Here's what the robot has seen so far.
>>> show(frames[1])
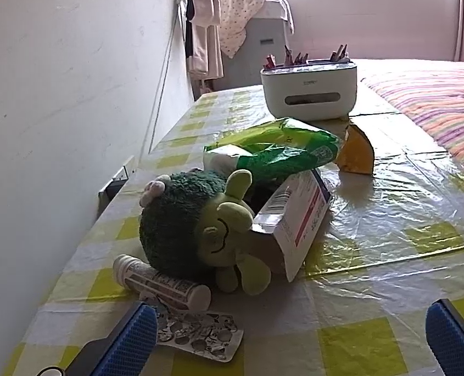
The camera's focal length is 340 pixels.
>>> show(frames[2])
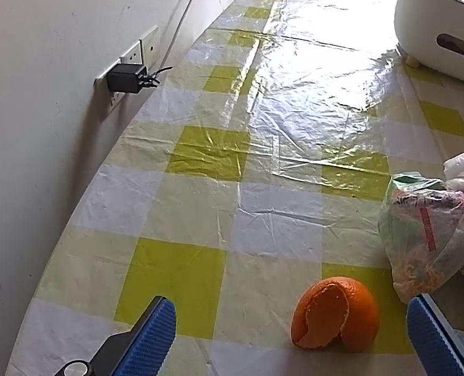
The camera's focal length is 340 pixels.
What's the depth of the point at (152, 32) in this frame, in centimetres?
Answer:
About 71 cm.
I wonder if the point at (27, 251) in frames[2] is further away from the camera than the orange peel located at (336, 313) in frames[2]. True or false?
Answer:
true
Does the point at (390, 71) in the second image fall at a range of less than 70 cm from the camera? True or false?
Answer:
true
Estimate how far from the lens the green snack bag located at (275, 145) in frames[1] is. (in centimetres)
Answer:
That's 35 cm.
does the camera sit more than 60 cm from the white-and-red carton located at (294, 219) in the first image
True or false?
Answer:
false
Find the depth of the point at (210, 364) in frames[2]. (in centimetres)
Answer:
Looks like 15 cm.
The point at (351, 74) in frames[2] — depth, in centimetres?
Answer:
Around 36 cm.
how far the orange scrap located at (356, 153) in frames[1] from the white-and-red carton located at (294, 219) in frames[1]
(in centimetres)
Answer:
My estimate is 22 cm.
